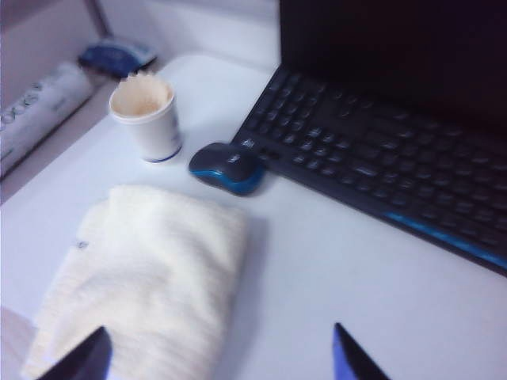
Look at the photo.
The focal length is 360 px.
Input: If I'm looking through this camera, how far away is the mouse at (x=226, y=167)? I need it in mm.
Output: Approximately 409 millimetres.
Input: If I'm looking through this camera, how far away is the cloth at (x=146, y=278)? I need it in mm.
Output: Approximately 328 millimetres.
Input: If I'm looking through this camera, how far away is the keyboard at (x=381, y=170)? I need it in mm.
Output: Approximately 397 millimetres.
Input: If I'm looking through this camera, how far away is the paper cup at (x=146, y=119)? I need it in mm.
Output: Approximately 393 millimetres.
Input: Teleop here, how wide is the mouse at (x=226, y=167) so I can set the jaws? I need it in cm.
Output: Approximately 5.5 centimetres.
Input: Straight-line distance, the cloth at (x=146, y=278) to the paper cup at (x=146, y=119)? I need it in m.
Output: Approximately 0.171 metres.
